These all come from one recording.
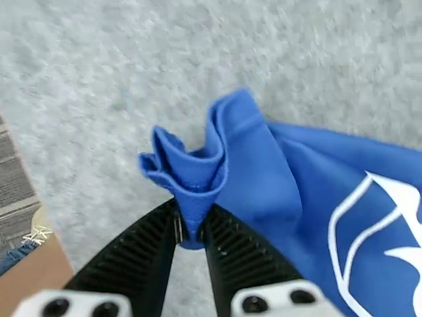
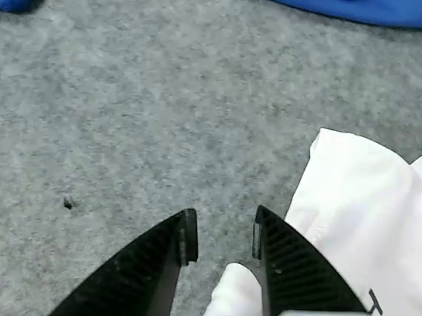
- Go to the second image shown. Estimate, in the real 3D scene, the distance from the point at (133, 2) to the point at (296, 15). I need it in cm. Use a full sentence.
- Taking depth into account, the point at (133, 2) and the point at (296, 15) are 8.7 centimeters apart.
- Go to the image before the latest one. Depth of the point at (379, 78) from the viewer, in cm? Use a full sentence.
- From the look of it, the point at (379, 78) is 16.0 centimeters from the camera.
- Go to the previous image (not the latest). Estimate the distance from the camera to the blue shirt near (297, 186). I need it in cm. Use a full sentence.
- Looking through the camera, the blue shirt near (297, 186) is about 16.4 centimeters away.
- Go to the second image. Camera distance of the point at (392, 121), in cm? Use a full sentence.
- The point at (392, 121) lies at roughly 18.8 centimeters from the camera.
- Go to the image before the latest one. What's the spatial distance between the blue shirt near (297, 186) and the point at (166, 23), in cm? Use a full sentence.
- The blue shirt near (297, 186) and the point at (166, 23) are 11.2 centimeters apart.
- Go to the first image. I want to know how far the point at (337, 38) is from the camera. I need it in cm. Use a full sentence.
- The point at (337, 38) lies at roughly 15.7 centimeters from the camera.
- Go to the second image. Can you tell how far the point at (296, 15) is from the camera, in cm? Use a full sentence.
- From the lens, the point at (296, 15) is about 19.1 centimeters away.
